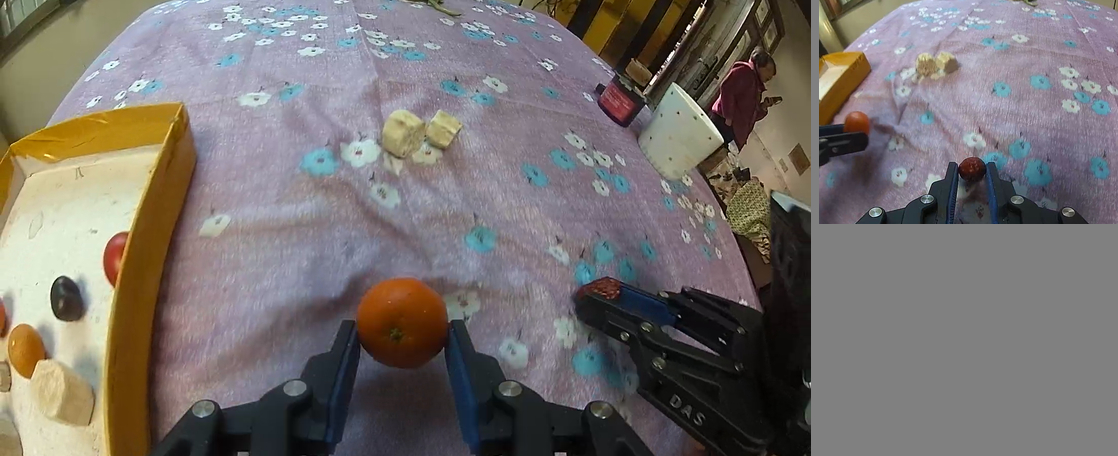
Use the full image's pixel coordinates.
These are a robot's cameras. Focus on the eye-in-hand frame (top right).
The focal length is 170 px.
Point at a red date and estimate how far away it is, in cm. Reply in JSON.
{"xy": [972, 168], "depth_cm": 12.0}
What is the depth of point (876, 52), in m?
0.321
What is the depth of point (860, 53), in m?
0.245
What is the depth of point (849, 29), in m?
1.348
